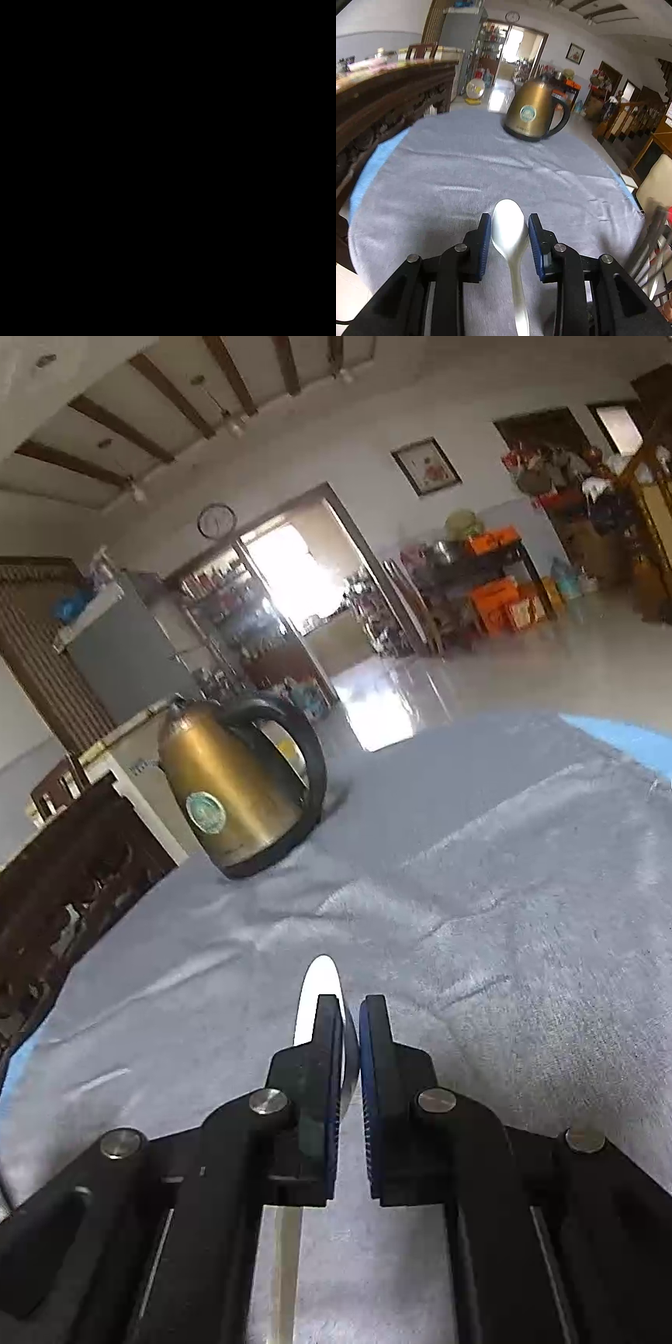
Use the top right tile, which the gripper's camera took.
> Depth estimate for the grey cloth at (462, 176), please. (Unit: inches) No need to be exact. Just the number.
13
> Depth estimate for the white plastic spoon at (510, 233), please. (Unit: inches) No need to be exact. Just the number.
4
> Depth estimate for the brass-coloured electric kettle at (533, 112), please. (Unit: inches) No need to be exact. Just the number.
19
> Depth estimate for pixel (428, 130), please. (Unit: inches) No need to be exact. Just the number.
18
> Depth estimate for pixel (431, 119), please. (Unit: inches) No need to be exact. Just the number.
20
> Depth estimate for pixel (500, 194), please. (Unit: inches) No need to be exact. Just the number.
13
